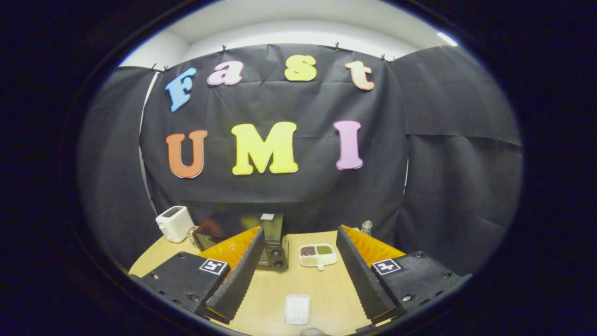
In camera coordinates, the divided food tray near (317, 255) has a depth of 21.9 in.
Seen from the camera, the toaster oven near (272, 230) lies at a depth of 19.4 in.
From the lens, the spot at pixel (387, 208) is about 34.3 in away.
As the crow flies, the spot at pixel (364, 154) to the spot at pixel (287, 155) is 17.3 in.
From the lens, the spot at pixel (223, 162) is about 29.7 in away.
